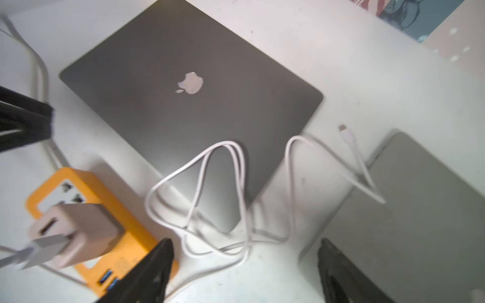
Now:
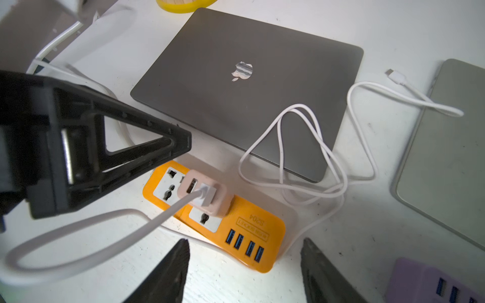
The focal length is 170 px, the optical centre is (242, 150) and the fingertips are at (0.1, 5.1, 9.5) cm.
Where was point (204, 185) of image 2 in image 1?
[62, 231]
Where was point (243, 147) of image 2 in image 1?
[162, 174]
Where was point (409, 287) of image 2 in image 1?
out of view
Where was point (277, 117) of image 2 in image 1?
[207, 148]
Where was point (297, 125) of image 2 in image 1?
[225, 164]
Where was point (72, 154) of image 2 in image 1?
out of view
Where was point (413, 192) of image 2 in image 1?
[315, 270]
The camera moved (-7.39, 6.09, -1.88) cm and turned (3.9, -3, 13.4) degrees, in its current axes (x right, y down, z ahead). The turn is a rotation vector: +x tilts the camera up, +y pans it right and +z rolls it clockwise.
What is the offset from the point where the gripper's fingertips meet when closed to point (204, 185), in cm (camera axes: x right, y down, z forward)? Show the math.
Same point in image 1: (62, 231)
Lens distortion: small
Without the rotation = (62, 231) rotated by (-3.9, 3, -13.4) degrees = (97, 280)
Shift in x = 97 - 204 = -107 px
Pixels from centre = 97 - 242 = -145 px
Depth = (focal length * move right - pixels from centre * move ahead) / shift = (170 * (-7.39) - (-145) * (-1.88)) / (-107) = (-1256.3 - 272.6) / (-107) = -1528.9 / (-107) = 14.3 cm
Right of the camera: about -3.1 cm
Down from the camera: about 2.8 cm
From the fingertips = (right, down, depth) - fingertips = (-3.1, 2.8, 14.3) - (0.1, 5.1, 9.5) = (-3.2, -2.3, 4.8) cm
Would closing now pinch that exact spot? no
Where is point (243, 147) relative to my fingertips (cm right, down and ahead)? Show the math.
Same point in image 1: (162, 174)
Lens distortion: small
Without the rotation = (162, 174) rotated by (-3.9, 3, -13.4) degrees = (180, 202)
Shift in x = 180 - 243 = -63 px
Pixels from centre = 180 - 242 = -62 px
Depth = (focal length * move right - pixels from centre * move ahead) / shift = (170 * (-7.39) - (-62) * (-1.88)) / (-63) = (-1256.3 - 116.56) / (-63) = -1372.86 / (-63) = 21.8 cm
Right of the camera = (x - centre x) * depth / focal length = (243 - 242) * 21.8 / 170 = 0.1 cm
Down from the camera = (y - centre y) * depth / focal length = (147 - 150) * 21.8 / 170 = -0.4 cm
From the fingertips = (right, down, depth) - fingertips = (0.1, -0.4, 21.8) - (0.1, 5.1, 9.5) = (0.0, -5.5, 12.3) cm
Would closing now pinch that exact spot? no
